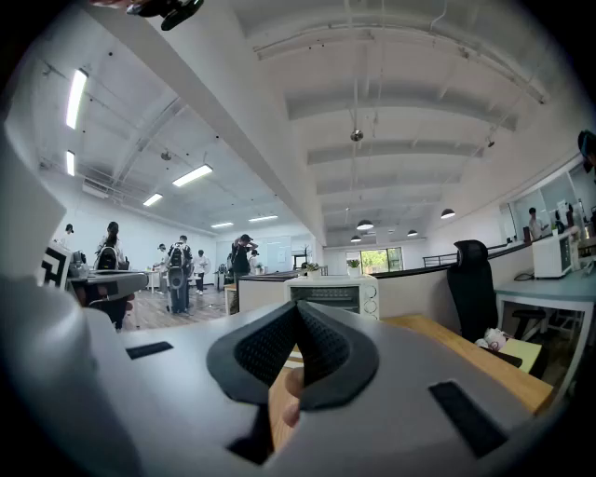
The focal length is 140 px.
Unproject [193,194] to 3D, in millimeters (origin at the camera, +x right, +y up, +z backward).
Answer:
(-3419, 1372, -3849)

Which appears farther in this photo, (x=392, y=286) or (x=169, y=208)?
(x=169, y=208)

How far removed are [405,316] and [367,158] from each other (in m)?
3.46

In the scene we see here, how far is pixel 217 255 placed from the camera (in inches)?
212.71

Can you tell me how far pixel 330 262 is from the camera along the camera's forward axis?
17.970 feet

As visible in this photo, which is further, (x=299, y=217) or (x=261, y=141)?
(x=299, y=217)

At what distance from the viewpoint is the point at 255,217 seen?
18.174 ft

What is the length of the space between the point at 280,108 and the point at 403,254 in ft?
20.47

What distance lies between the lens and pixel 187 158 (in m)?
2.49

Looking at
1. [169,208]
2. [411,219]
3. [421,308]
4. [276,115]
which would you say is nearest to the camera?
[421,308]

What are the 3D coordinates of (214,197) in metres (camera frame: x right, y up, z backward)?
(-2.829, 1.299, -4.254)

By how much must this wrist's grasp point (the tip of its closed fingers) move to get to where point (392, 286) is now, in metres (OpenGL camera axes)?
(0.564, -0.244, -0.614)

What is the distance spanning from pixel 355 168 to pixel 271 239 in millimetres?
3917

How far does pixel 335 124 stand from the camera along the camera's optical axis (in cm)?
220.0

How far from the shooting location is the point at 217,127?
34.25 inches

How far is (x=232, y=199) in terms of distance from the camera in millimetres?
4501

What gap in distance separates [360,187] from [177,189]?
5.62m

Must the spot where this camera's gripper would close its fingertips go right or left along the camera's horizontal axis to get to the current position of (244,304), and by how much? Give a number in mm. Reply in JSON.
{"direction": "left", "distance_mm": 393}

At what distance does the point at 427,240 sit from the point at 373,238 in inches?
98.48

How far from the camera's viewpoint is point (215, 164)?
2.86 meters

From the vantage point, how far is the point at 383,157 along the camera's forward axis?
2884 mm

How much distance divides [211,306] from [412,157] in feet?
20.24

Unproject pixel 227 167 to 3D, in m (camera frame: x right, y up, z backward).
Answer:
(-1.734, 1.695, -3.031)

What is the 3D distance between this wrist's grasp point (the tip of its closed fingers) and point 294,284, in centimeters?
53.7

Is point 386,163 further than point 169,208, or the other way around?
point 169,208

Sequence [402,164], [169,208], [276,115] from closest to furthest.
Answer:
1. [276,115]
2. [402,164]
3. [169,208]

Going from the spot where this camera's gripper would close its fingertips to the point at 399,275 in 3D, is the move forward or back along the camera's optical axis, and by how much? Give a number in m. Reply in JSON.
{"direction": "forward", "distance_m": 0.614}
